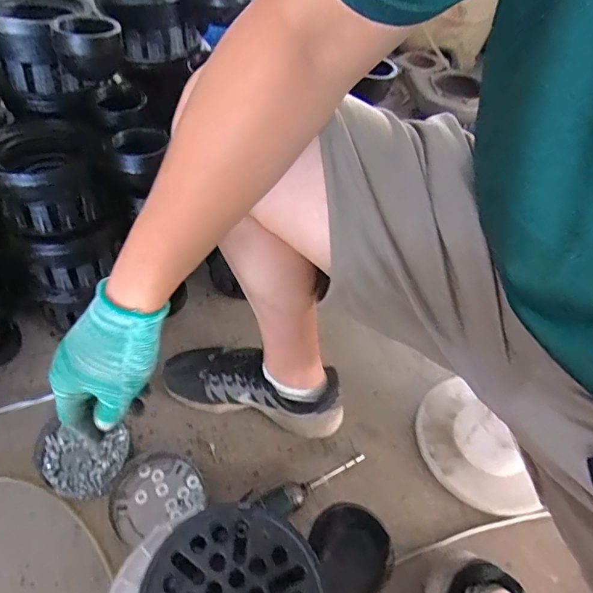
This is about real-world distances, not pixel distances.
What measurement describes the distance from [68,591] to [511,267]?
2.071ft

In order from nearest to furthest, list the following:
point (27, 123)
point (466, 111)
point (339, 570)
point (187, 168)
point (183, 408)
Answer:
point (187, 168), point (339, 570), point (27, 123), point (183, 408), point (466, 111)

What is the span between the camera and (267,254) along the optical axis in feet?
1.70

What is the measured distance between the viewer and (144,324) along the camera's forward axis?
329 mm

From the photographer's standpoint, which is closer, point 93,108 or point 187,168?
point 187,168

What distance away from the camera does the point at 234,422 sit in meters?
0.71

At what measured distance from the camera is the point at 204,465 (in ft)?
2.16

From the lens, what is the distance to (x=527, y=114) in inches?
10.34

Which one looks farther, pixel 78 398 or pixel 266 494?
pixel 266 494

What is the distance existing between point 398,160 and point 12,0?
546 mm

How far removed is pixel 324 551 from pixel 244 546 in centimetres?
8.8

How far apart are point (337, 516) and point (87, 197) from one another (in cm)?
45.9

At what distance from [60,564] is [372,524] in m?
0.43

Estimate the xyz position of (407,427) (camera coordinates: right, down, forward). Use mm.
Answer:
(175, 214, 747)

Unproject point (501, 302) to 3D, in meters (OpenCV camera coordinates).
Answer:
(0.163, 0.006, 0.383)

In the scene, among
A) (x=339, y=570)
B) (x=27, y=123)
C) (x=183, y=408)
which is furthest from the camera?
(x=183, y=408)

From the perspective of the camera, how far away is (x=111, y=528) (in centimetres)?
58.4

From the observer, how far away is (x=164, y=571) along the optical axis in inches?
12.58

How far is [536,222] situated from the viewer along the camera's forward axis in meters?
0.29

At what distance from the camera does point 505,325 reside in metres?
0.39

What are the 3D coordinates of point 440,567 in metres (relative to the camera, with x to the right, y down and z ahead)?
(0.189, 0.364, 0.619)

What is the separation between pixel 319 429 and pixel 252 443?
106 mm

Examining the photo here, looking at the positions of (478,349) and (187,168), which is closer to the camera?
(187,168)
